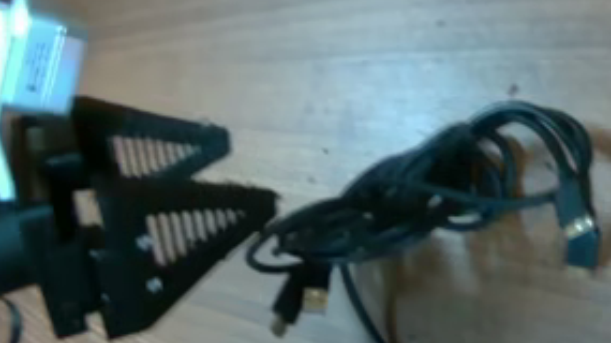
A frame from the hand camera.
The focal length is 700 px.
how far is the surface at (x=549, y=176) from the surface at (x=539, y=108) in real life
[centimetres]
4.4

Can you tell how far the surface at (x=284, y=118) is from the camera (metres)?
0.498

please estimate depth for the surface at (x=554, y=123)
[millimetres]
318

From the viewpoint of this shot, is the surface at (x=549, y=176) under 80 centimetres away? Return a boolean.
True

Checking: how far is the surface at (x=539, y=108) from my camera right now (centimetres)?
32.4

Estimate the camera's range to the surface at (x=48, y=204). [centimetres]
27.5

